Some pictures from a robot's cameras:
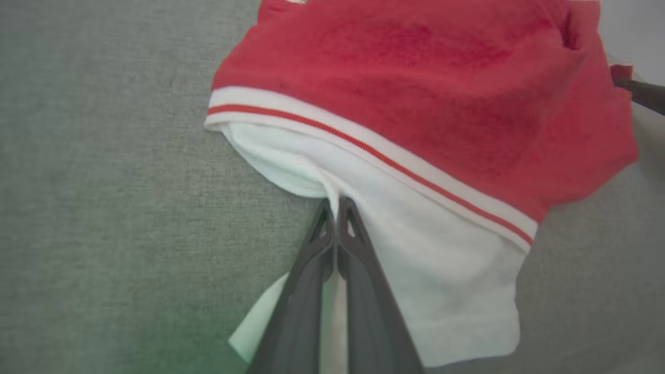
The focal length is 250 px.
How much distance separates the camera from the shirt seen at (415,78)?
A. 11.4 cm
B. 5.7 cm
A
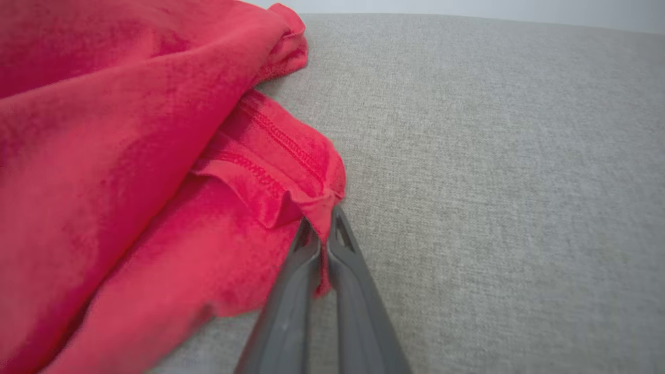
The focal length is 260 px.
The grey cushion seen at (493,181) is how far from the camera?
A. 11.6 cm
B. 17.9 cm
A
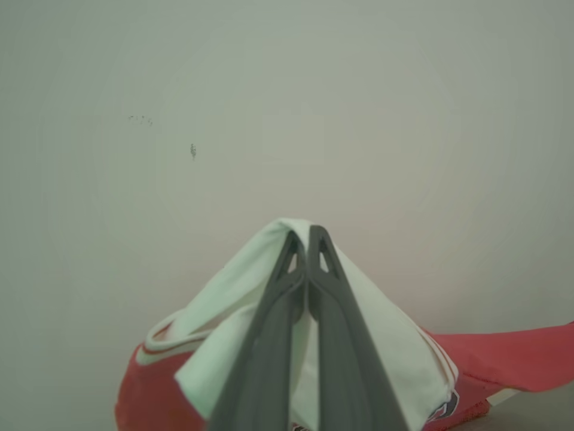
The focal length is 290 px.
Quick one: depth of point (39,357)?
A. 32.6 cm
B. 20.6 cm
B
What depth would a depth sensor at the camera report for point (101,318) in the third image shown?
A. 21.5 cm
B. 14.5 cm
A
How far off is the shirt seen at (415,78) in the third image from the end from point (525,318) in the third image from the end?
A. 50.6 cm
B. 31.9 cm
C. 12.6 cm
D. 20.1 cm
C
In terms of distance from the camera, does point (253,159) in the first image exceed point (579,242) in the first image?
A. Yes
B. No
B
